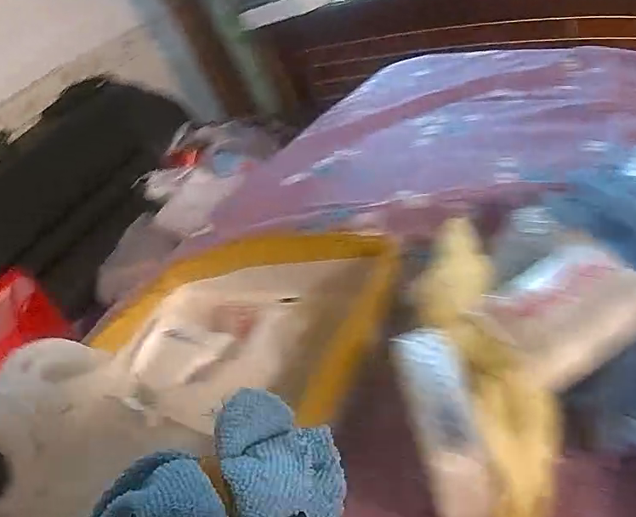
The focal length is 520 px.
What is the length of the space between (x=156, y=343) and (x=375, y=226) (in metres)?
0.178

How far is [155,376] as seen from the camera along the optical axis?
0.290 metres

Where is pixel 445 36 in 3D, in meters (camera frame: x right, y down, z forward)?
(0.339, -0.568, 1.211)

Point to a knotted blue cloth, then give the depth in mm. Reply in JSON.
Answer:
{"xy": [275, 485], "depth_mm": 113}

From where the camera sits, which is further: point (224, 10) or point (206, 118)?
point (206, 118)

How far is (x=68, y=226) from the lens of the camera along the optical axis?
3.890 feet

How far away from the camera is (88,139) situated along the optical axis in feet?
4.273

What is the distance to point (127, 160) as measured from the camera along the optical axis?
52.95 inches

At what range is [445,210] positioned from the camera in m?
0.373

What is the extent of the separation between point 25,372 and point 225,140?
1.089 m

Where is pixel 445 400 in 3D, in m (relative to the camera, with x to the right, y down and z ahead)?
(0.049, 0.050, 0.187)

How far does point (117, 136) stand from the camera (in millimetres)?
1353

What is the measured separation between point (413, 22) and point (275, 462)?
4.348 ft

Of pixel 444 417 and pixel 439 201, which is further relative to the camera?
pixel 439 201

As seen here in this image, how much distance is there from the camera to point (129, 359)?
0.317 m

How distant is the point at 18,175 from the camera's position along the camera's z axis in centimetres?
115.9

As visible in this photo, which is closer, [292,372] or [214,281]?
[292,372]

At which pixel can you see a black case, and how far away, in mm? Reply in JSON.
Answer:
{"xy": [42, 211], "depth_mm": 1167}

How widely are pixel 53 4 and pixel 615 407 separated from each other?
1.776 meters
